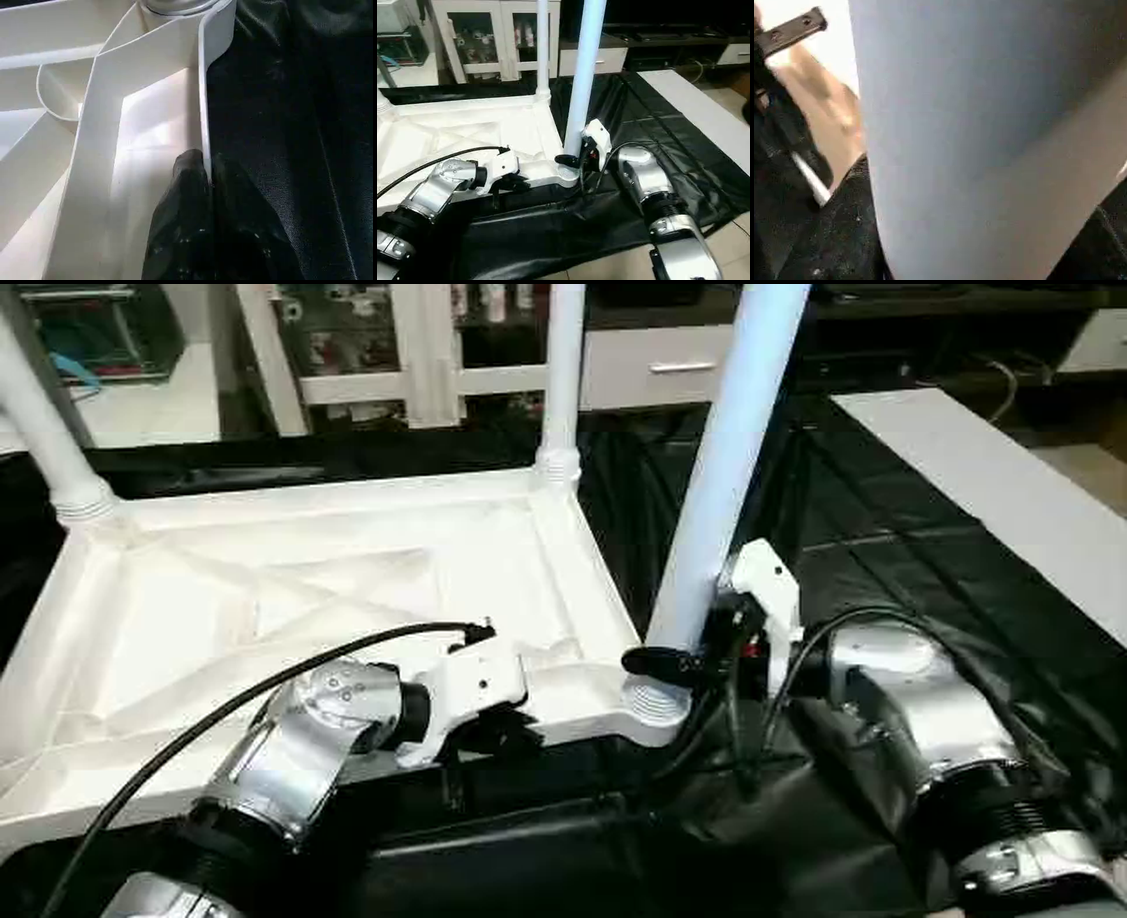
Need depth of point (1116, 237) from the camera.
7.1 centimetres

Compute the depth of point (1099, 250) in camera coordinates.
6.8 centimetres

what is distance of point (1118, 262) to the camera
6.6 centimetres

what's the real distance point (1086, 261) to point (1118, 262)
0.6 centimetres

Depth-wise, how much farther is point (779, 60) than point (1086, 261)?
20.7 centimetres

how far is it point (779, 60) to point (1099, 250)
28.4 centimetres

